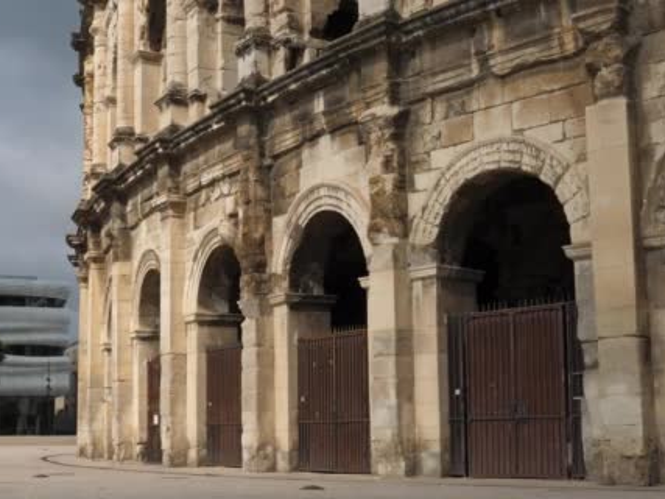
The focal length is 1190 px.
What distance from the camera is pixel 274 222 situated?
54.0ft

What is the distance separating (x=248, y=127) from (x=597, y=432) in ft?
23.7

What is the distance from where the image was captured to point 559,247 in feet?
55.8

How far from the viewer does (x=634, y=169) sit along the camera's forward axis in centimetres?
1139

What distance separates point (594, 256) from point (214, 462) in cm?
837

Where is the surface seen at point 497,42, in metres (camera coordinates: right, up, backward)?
(1.79, 2.24, -12.94)

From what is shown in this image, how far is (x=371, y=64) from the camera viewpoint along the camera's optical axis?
564 inches

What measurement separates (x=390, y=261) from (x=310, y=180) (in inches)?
90.5

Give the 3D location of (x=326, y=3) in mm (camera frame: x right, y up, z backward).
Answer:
(-89, 3514, -17031)

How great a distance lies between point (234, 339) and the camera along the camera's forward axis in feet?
62.2

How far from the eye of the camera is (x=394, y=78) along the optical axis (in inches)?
554

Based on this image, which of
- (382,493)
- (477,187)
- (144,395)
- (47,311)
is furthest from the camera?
(47,311)

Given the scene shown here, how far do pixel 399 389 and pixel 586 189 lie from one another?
333cm

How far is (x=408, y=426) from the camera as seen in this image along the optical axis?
13655mm

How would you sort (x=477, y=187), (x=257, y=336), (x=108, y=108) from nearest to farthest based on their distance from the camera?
(x=477, y=187)
(x=257, y=336)
(x=108, y=108)

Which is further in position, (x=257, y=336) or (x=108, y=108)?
(x=108, y=108)

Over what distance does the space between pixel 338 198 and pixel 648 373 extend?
5.11 m

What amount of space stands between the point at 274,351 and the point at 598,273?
5.99m

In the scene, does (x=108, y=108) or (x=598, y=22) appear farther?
(x=108, y=108)

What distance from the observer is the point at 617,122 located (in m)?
11.5

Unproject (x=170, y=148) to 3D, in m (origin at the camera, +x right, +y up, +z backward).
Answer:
(-2.60, 1.61, -19.08)

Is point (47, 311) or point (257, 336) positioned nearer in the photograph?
point (257, 336)

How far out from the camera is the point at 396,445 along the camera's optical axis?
44.5 ft
